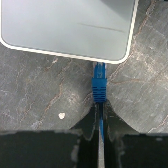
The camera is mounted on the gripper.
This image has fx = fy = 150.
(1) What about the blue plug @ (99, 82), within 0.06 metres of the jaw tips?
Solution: Yep.
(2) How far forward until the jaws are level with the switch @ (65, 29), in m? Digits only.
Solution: 0.027
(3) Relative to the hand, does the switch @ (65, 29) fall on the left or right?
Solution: left
